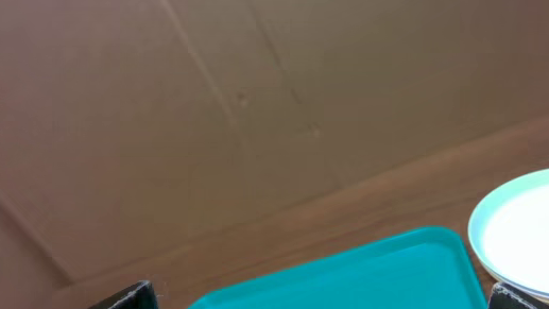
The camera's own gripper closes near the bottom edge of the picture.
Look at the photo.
What lateral and vertical jog brings the TCP onto the line toward the teal tray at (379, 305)? Answer in a sentence.
It needs 6.2 centimetres right and 21.1 centimetres down.
How far forward is the teal tray, measured from the fingertips along where the gripper points? Tell me briefly.
20.9 centimetres in the pointing direction.
